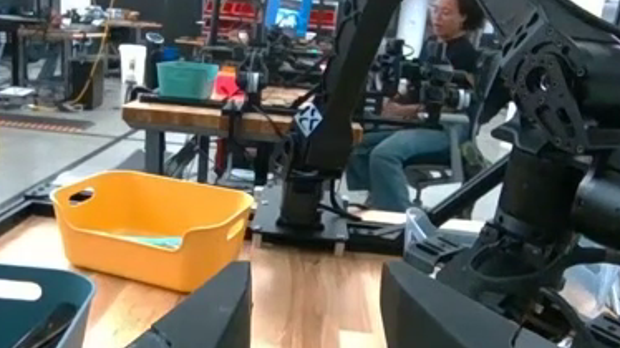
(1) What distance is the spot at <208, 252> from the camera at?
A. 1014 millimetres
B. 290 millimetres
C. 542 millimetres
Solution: C. 542 millimetres
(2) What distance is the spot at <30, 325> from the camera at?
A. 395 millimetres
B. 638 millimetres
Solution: A. 395 millimetres
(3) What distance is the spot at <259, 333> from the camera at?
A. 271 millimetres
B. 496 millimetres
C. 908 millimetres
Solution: B. 496 millimetres
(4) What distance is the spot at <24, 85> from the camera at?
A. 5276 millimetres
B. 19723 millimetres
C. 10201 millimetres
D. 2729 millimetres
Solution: A. 5276 millimetres
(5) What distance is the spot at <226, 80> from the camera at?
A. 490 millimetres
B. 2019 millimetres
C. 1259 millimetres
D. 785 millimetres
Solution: B. 2019 millimetres
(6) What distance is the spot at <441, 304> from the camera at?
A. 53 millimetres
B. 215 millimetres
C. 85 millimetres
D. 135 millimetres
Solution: C. 85 millimetres
